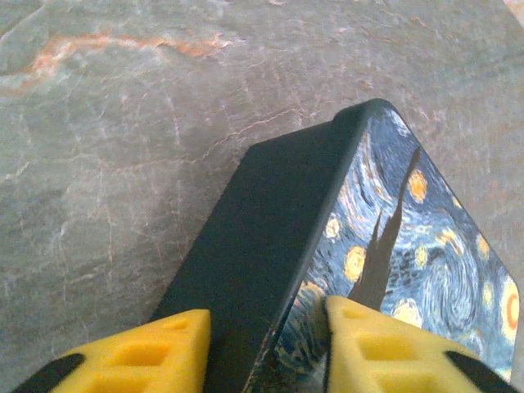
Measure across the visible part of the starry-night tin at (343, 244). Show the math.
True size ≈ 14.0 cm
Edges: (188, 255), (483, 236)
Apparent size = √((483 - 188)² + (255 - 236)²) = 296 px
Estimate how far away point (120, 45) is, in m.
0.134
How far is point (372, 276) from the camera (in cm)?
10.5
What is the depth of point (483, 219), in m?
0.359
